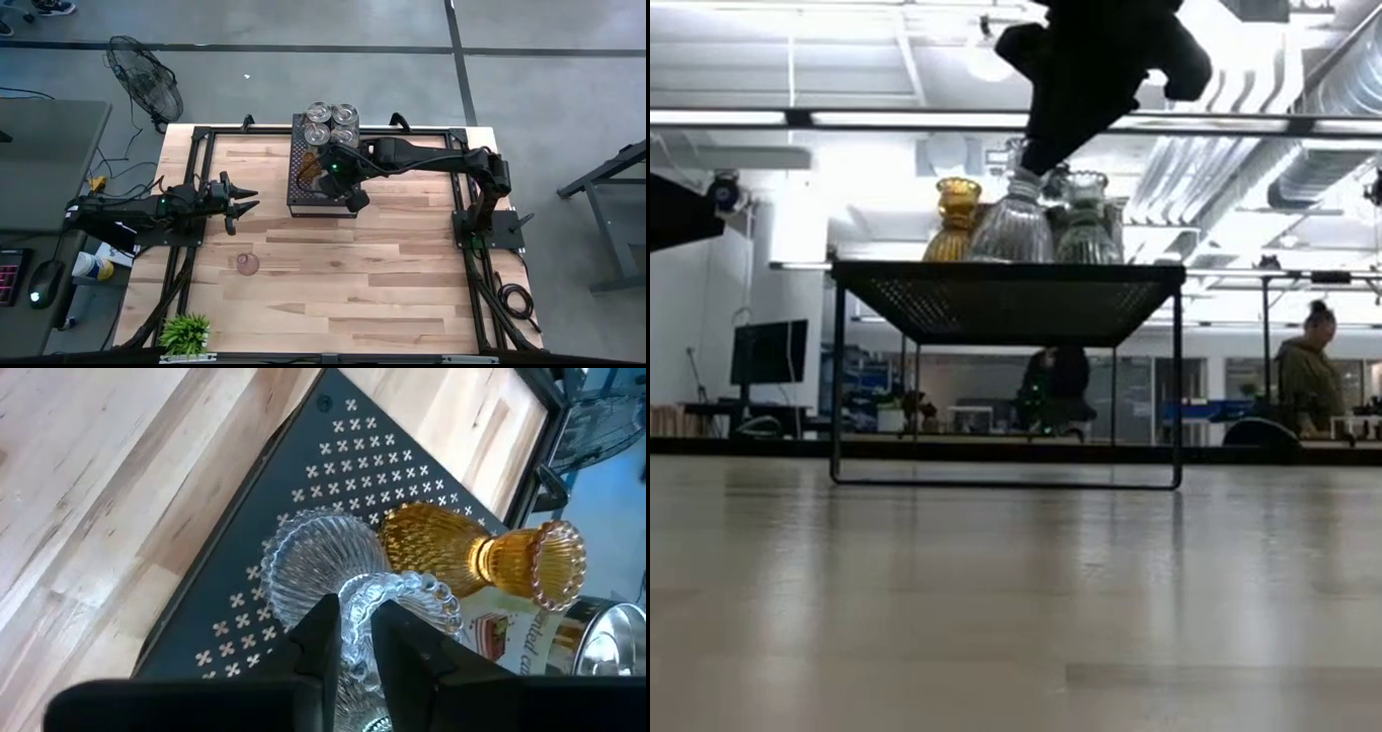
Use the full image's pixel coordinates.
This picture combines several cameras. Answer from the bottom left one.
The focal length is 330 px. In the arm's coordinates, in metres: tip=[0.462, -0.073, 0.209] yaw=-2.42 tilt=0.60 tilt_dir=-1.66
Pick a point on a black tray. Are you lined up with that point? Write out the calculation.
Black tray: pixel (237, 604)
Going straight down, the gripper lands at: (238, 578)
Gap right in the image ≈ -0.026 m
Gap up in the image ≈ -0.007 m
Image right, in the arm's axes = (cos(yaw), sin(yaw)) = (cos(-2.42), sin(-2.42)) = (-0.751, -0.661)
Image up, in the arm's axes = (-sin(yaw), cos(yaw)) = (0.661, -0.751)
Move = gap right * image right + gap up * image up = -0.026 * (-0.751, -0.661) + (-0.007) * (0.661, -0.751) = (0.015, 0.022) m
New position = tip + move = (0.462, -0.073) + (0.015, 0.022) = (0.477, -0.051) m
Length of the move = sqrt(0.015^2 + 0.022^2) = 0.027 m
Lined up (within 0.02 m)? 0.027 >= 0.02, so no
